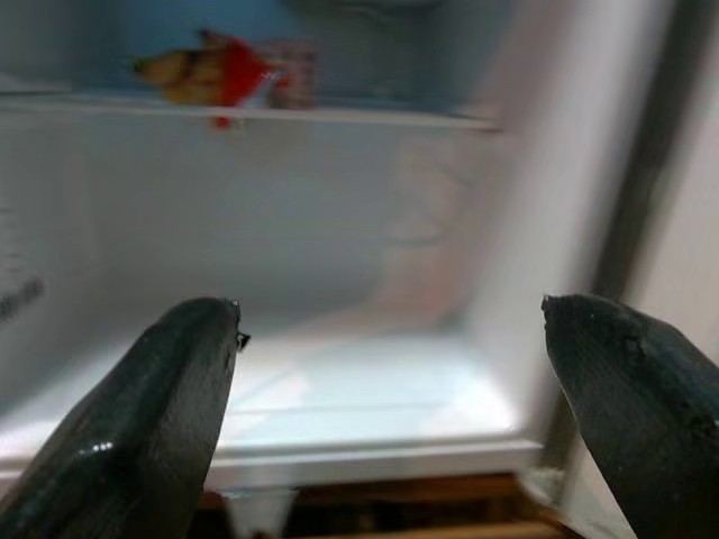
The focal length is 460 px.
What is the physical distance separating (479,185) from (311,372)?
0.184 metres

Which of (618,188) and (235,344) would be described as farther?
(618,188)

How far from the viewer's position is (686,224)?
0.176 metres

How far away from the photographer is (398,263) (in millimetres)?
437

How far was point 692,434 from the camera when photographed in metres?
0.061

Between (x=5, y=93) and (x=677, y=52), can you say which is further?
(x=5, y=93)

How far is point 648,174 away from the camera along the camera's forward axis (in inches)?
7.66

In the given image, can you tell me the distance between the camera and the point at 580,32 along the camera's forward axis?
0.225 metres

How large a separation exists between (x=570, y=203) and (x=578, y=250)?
0.083ft

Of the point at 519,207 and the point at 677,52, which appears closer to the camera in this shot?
the point at 677,52

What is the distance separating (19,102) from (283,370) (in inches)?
9.45

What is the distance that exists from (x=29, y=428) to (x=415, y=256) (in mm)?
316

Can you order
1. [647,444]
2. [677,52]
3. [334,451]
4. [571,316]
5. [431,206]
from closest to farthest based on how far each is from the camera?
[647,444] → [571,316] → [677,52] → [334,451] → [431,206]

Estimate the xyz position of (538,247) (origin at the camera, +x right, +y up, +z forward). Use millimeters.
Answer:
(103, 11, 264)

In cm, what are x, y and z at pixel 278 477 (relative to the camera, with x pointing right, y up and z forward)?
(-4.7, -12.1, 25.8)

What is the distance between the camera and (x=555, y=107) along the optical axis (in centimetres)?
24.6

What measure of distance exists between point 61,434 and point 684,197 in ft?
0.688

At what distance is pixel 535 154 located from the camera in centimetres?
26.6

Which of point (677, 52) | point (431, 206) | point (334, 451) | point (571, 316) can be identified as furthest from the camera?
point (431, 206)

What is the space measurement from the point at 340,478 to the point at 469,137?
10.03 inches

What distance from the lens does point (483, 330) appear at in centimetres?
32.9

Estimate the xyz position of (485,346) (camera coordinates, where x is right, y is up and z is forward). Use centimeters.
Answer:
(8.9, -5.7, 32.5)

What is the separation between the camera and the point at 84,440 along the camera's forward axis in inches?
2.22
